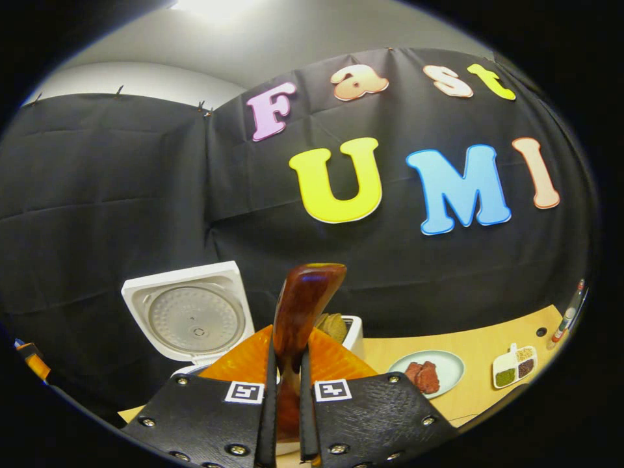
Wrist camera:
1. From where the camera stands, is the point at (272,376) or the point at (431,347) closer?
The point at (272,376)
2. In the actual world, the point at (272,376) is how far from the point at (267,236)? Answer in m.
Roughly 0.788m
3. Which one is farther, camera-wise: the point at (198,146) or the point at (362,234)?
The point at (198,146)
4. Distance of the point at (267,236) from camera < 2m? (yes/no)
Yes
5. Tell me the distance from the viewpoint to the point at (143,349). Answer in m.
Roughly 0.646m
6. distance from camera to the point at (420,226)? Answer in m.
Roughly 0.635m
